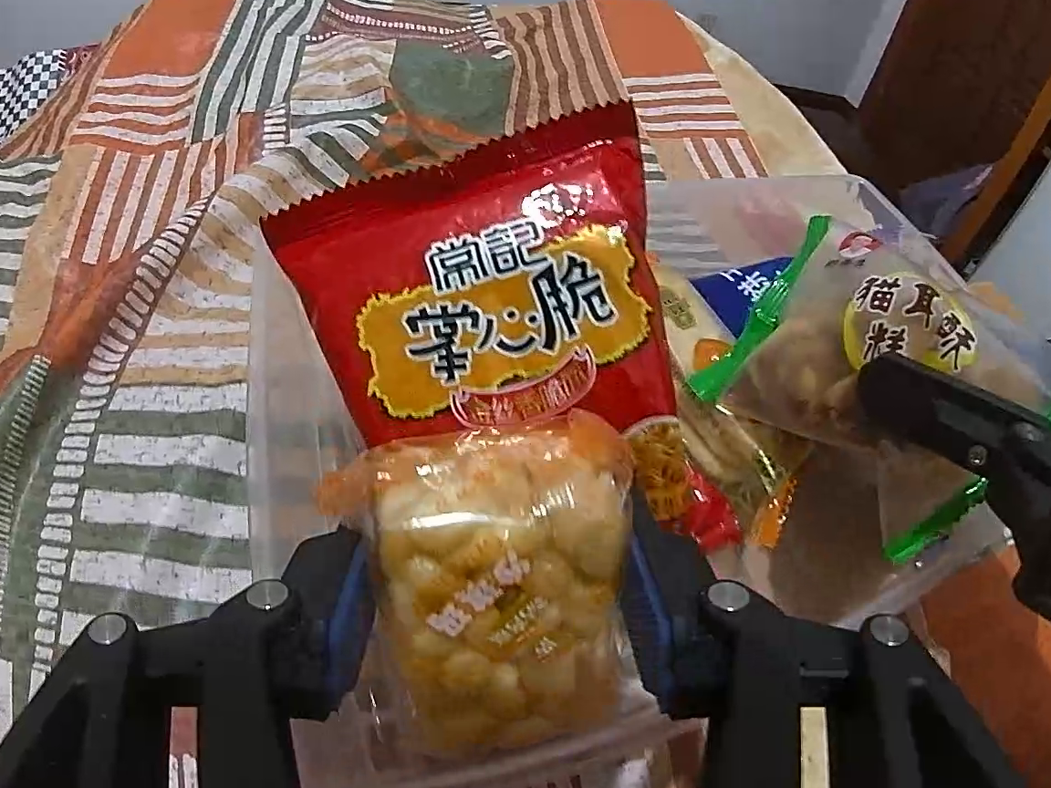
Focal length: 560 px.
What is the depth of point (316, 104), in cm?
36.7
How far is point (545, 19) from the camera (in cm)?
54.1
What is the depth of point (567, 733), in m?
0.089
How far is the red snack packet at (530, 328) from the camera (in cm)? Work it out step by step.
Actual size ~ 7.4 cm
Endpoints: (327, 359), (660, 309)
Size in pixels = sqrt((660 - 327)**2 + (359 - 309)**2) = 337 px
Distance = focal length * actual size / size in pixels = 560 * 7.4 / 337 = 12.3 cm
